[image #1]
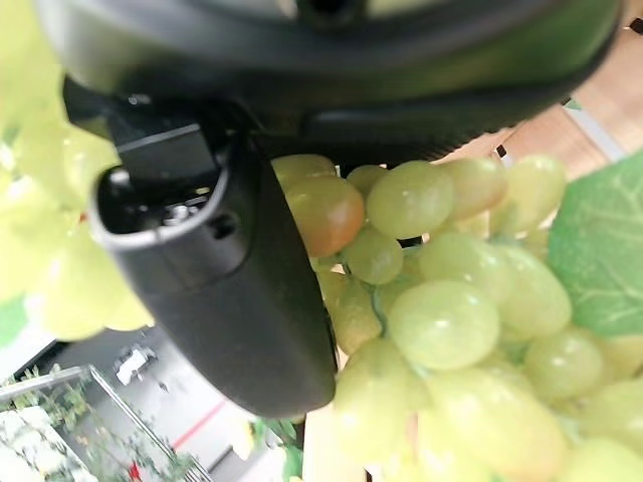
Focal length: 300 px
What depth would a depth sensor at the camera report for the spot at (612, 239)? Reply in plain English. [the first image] Roughly 7.5 centimetres from the viewpoint.
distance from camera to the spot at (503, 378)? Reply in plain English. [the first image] That's 7.3 centimetres.
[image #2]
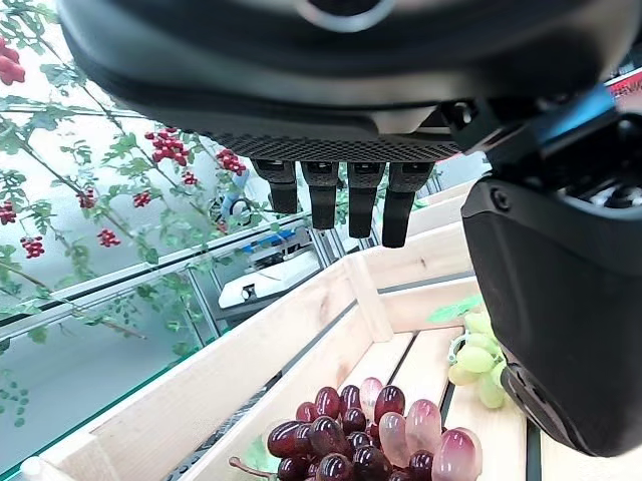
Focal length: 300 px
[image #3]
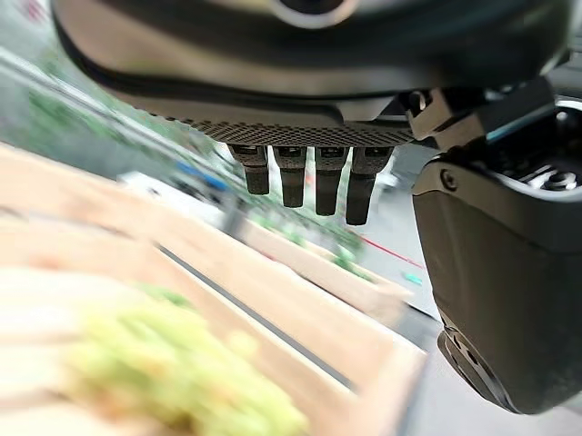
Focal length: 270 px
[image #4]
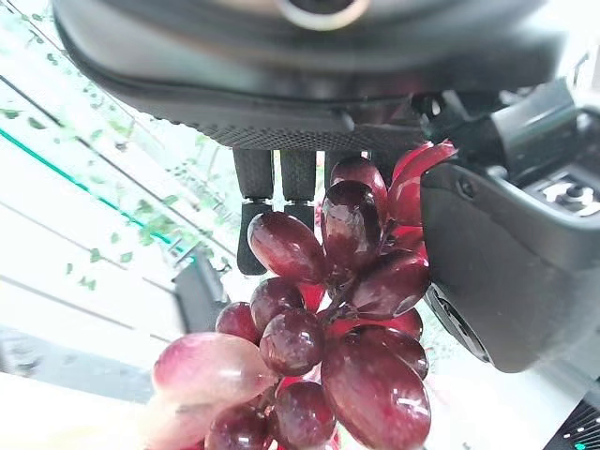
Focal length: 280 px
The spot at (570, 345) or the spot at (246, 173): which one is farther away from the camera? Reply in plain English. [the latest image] The spot at (246, 173).
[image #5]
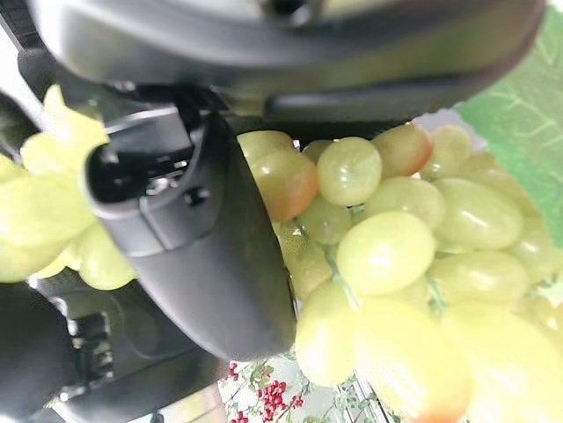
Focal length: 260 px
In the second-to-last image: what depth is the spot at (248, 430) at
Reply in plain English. Close to 8.6 centimetres.
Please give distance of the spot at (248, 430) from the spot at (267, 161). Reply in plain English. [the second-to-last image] Best guess: 10.2 centimetres.
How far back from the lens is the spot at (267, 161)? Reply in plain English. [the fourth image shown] That's 13.0 centimetres.
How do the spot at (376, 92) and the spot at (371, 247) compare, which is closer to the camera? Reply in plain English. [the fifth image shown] The spot at (376, 92) sits closer.
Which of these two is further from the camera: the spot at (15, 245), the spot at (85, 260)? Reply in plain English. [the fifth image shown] The farther one is the spot at (85, 260).
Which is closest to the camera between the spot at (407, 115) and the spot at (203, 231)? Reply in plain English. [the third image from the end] That's the spot at (407, 115).
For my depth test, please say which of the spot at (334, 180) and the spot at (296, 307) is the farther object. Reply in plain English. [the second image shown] The spot at (296, 307) sits farther back.
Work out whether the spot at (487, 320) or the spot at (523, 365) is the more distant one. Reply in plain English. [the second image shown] I'd go with the spot at (487, 320).
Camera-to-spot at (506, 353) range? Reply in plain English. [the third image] Estimated at 6.6 centimetres.
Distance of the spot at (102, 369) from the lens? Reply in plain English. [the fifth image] Roughly 10.9 centimetres from the viewpoint.
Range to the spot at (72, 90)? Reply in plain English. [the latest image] The spot at (72, 90) sits about 6.1 centimetres away.
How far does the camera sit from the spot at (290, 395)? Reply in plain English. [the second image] The depth is 29.0 centimetres.
